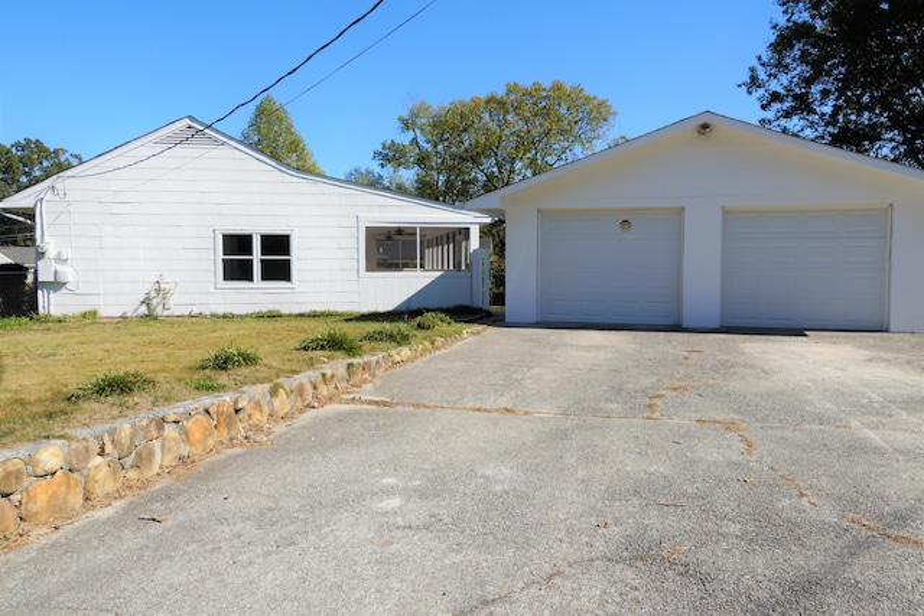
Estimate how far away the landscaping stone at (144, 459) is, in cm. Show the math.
Opposite edges: (145, 442), (145, 478)
True size ≈ 24.2 cm
Apparent size = 478 - 442 = 36 px
Focal length ≈ 640 px
Distance = focal length · true size / apparent size = 640 · 24.2 / 36 = 430.2 cm
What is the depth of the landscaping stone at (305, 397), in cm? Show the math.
Opposite edges: (301, 379), (305, 411)
True size ≈ 30.4 cm
Apparent size = √((305 - 301)² + (411 - 379)²) = 32 px
Distance = focal length · true size / apparent size = 640 · 30.4 / 32 = 608.0 cm
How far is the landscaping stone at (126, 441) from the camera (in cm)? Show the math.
Opposite edges: (131, 424), (118, 457)
True size ≈ 22.9 cm
Apparent size = √((131 - 118)² + (457 - 424)²) = 35 px
Distance = focal length · true size / apparent size = 640 · 22.9 / 35 = 418.7 cm
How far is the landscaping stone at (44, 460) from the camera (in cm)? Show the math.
Opposite edges: (28, 460), (64, 460)
True size ≈ 20.2 cm
Apparent size = 64 - 28 = 36 px
Distance = focal length · true size / apparent size = 640 · 20.2 / 36 = 359.1 cm
